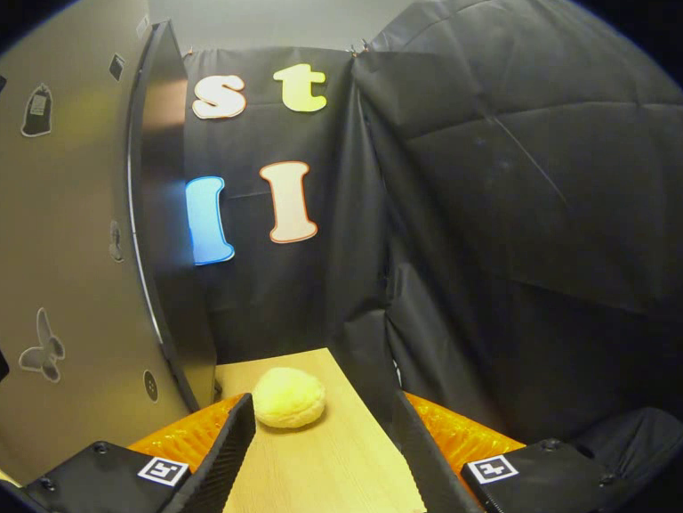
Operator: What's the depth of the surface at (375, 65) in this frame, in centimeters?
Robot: The depth is 80.5 cm.
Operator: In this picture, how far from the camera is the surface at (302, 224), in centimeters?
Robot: I'd say 93.5 cm.
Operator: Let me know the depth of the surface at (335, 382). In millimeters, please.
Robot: Estimated at 692 mm.
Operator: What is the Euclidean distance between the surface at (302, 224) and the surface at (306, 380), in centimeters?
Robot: I get 56.6 cm.
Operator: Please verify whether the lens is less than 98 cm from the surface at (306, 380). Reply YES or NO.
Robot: YES.
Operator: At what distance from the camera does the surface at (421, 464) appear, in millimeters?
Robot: 82 mm or so.
